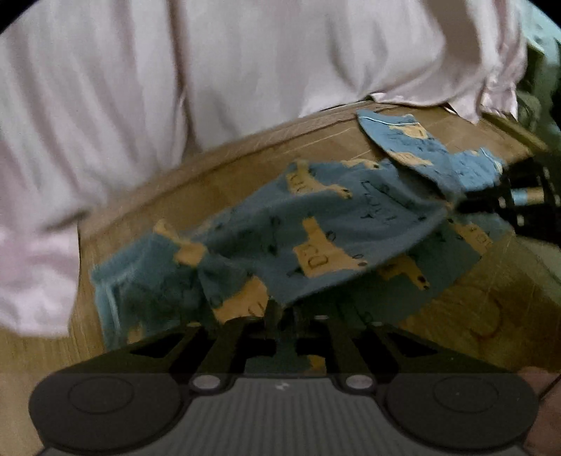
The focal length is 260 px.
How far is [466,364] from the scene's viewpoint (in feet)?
0.182

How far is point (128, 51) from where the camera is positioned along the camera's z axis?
0.199 meters

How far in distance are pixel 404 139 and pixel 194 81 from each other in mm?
346

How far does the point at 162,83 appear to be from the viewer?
255 mm

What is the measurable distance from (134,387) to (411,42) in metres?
0.632

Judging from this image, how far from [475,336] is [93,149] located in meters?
0.460

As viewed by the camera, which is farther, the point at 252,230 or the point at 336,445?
the point at 252,230

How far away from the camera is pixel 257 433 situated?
0.041 meters

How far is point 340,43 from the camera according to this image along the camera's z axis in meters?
0.347

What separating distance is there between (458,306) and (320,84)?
0.416 m

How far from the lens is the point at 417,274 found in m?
0.219

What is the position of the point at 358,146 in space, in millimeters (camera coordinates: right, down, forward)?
(117, -152, 372)

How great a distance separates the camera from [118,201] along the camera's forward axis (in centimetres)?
29.9

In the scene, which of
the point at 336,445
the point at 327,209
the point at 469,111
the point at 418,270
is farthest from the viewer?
the point at 469,111

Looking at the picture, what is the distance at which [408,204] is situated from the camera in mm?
265

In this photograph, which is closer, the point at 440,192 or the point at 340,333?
the point at 340,333

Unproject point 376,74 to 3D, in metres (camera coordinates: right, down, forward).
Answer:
(0.191, -0.350, 0.425)

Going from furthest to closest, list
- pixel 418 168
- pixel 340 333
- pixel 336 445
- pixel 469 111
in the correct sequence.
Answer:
pixel 469 111, pixel 418 168, pixel 340 333, pixel 336 445

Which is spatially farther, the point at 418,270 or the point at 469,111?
the point at 469,111

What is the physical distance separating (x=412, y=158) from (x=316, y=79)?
0.715 feet

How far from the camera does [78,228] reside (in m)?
0.259

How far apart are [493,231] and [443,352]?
289 millimetres

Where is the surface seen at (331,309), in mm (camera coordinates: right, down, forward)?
(38, 54, 200)
